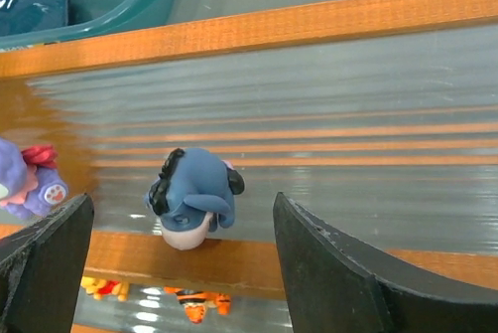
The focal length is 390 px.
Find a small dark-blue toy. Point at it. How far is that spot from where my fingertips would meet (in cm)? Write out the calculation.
Where the fingertips would meet: pixel (183, 204), depth: about 14.9 cm
Small dark-blue toy: pixel (191, 193), depth: about 13.8 cm
Ahead = object depth - fingertip depth = 13.8 - 14.9 = -1.1 cm
Right of the fingertips: about 0.3 cm
Down from the fingertips: about -0.5 cm
Total distance = sqrt(ahead^2 + right^2 + down^2) = sqrt((-1.1)^2 + 0.3^2 + (-0.5)^2) = 1.2 cm
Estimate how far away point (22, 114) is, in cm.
25.3
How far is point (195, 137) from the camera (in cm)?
20.1
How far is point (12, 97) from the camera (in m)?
0.263
